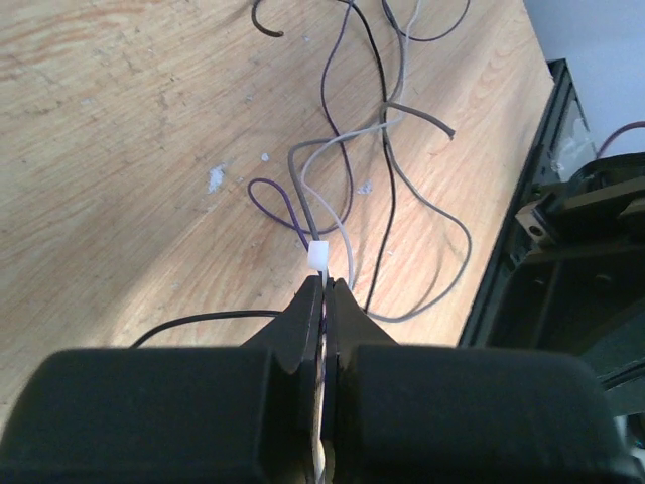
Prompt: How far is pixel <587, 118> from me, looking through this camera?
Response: Approx. 663mm.

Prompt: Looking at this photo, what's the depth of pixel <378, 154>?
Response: Approx. 299mm.

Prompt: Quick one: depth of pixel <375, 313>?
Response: Approx. 283mm.

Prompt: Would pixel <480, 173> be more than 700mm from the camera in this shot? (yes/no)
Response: No.

